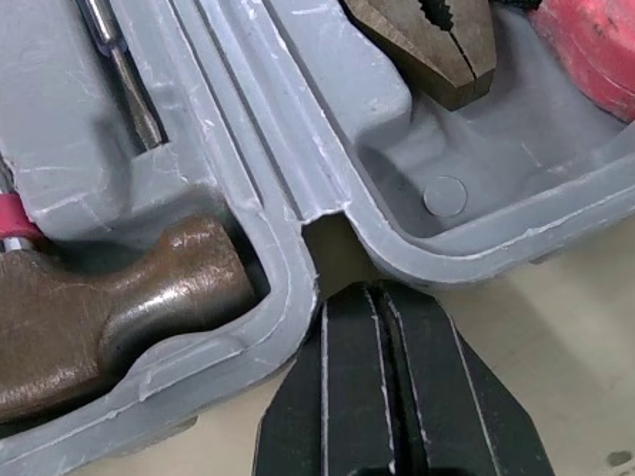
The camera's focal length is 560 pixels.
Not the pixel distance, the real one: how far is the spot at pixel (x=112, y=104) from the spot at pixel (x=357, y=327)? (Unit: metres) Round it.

0.06 metres

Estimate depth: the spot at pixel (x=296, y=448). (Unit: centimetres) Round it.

6 centimetres

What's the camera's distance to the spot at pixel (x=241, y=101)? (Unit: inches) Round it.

4 inches

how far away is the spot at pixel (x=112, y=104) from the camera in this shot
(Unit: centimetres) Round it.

11 centimetres

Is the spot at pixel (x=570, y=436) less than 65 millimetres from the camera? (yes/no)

no

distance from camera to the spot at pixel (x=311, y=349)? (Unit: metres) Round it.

0.08 metres

